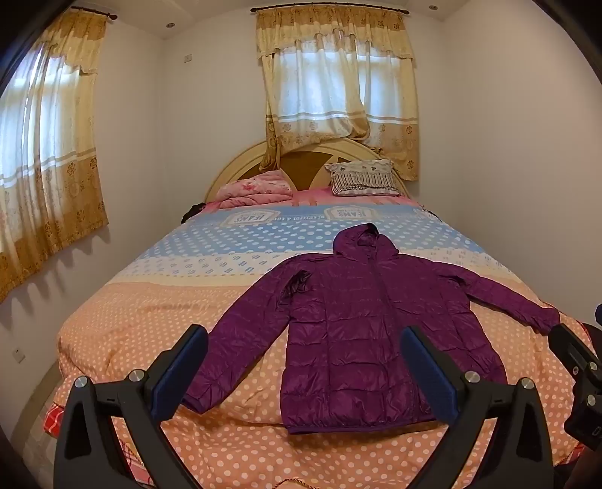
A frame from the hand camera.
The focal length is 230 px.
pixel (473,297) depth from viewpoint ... 0.5 m.
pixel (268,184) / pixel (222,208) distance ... 0.4 m.
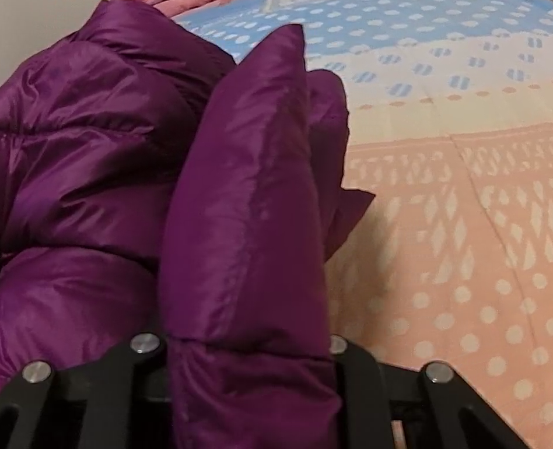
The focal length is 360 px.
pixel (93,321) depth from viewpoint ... 0.1 m.
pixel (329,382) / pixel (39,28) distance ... 2.6 m.
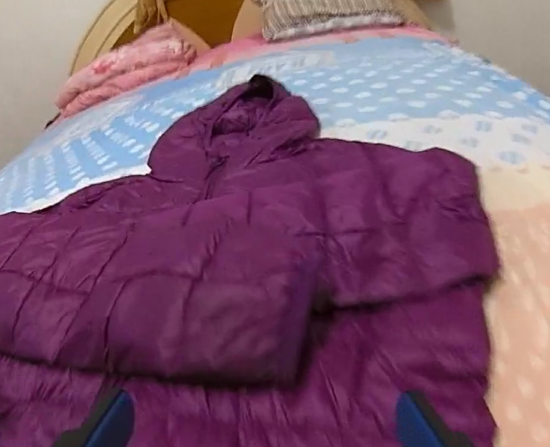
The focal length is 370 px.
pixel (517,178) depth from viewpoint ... 0.3 m.
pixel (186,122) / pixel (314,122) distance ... 0.2 m.
